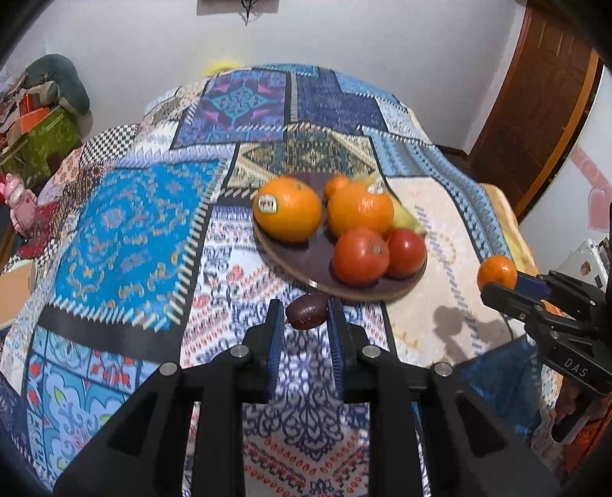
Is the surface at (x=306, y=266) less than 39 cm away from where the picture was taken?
Yes

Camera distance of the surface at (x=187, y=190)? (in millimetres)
It's roughly 267 mm from the lens.

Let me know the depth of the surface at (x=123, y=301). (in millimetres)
About 158 mm from the camera.

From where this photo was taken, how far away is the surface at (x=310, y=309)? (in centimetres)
I'd say 11.9 cm.

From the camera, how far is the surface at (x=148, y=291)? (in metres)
0.170 m or so.

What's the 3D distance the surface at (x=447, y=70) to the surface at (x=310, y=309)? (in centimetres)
Somewhere around 194.8 cm.

